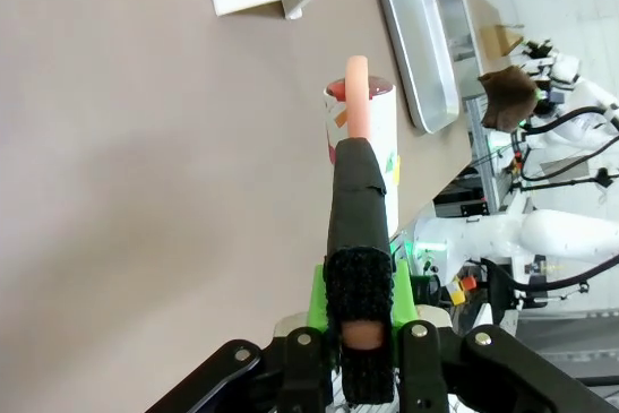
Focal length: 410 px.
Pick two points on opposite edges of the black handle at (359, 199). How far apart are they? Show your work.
Physical span ≈ 1.8 cm
Edges: (333, 199), (384, 199)
Apparent span = 384 - 333 = 51 px
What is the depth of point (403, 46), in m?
0.733
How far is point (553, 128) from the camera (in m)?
1.061
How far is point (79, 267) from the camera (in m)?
0.248
